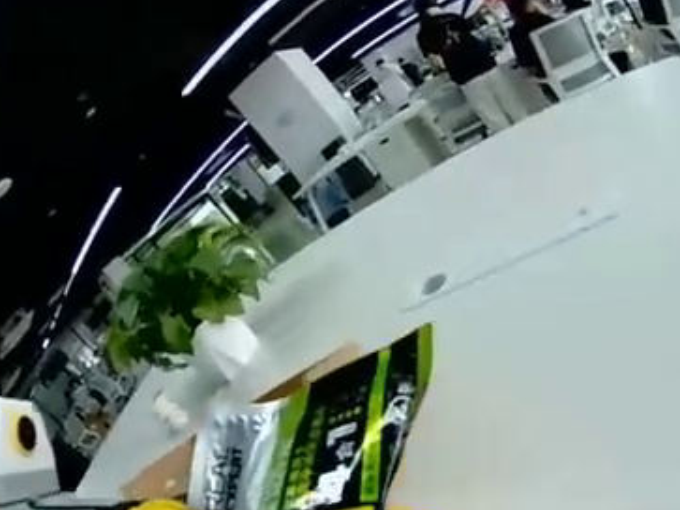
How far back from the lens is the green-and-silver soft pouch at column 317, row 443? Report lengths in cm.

Close to 14 cm.

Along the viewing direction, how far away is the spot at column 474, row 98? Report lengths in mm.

Roughly 2522 mm from the viewpoint.

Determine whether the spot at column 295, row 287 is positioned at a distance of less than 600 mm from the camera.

no

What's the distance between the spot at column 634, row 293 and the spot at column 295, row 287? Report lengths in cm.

Straight line: 78 cm.

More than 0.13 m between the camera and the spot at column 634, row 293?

yes

